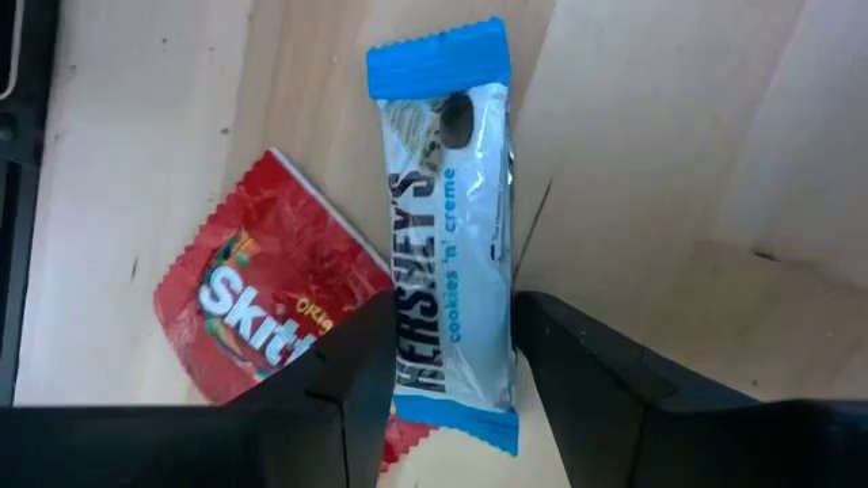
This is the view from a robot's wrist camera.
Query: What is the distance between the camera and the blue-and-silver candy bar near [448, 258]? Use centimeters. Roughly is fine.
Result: The range from the camera to the blue-and-silver candy bar near [448, 258] is 10 centimeters.
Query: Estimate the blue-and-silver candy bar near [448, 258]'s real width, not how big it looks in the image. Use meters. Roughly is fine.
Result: To grasp the blue-and-silver candy bar near [448, 258], the gripper must open about 0.03 meters.
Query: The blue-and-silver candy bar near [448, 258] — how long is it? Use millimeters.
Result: The estimate for the length of the blue-and-silver candy bar near [448, 258] is 89 millimeters.
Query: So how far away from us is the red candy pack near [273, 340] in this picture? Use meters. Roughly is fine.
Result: The range from the camera to the red candy pack near [273, 340] is 0.11 meters.
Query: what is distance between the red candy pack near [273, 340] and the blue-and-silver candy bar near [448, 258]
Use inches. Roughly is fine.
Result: Straight-line distance, the red candy pack near [273, 340] to the blue-and-silver candy bar near [448, 258]: 2 inches.
